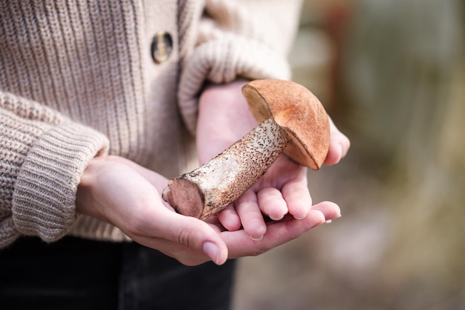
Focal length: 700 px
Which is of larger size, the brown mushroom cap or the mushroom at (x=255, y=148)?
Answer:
the mushroom
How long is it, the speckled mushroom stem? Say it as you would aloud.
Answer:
four inches
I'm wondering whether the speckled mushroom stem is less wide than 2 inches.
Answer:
yes
